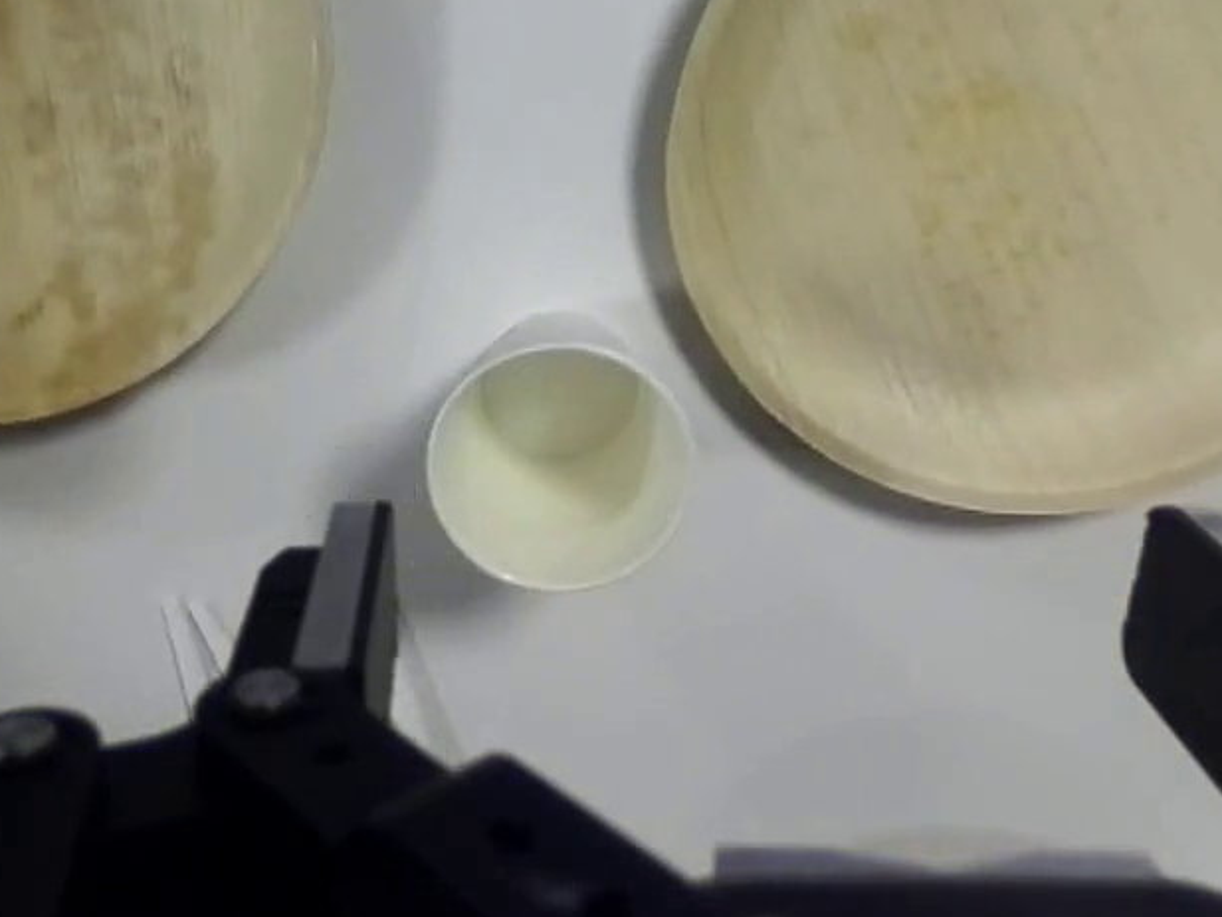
the white cup at (x=557, y=434) grasp width (cm): 8.7
